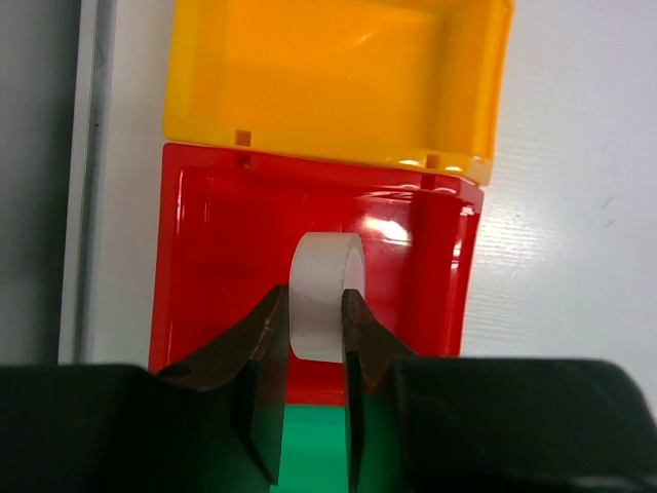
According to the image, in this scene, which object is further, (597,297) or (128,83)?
(597,297)

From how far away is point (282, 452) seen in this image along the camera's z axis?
0.272 metres

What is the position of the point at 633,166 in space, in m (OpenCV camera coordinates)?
(0.218, -0.056, 0.278)

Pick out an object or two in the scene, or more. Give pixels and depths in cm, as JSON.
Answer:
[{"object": "yellow bin", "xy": [329, 82], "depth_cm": 26.3}, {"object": "red bin", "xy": [226, 236], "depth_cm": 25.1}, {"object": "green bin", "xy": [308, 452], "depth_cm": 27.4}, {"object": "white tape roll", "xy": [326, 296], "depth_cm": 13.9}]

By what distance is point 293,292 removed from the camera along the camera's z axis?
0.459 ft

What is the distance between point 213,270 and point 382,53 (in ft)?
0.592

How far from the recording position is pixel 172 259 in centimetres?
18.5

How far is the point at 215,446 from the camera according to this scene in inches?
2.37

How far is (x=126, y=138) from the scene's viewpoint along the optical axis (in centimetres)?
24.5

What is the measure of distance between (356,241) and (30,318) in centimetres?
23.8

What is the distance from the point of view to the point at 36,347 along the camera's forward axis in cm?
27.0

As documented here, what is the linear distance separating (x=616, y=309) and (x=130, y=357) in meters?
0.344

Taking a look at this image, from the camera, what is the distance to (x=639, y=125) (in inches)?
10.85

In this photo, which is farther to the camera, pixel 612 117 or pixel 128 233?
pixel 612 117

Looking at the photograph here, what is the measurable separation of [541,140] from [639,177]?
0.082m

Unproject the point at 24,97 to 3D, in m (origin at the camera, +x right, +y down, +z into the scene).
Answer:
(-0.185, -0.091, 0.242)

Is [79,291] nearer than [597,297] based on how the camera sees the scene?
Yes

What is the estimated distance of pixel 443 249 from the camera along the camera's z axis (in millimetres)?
242
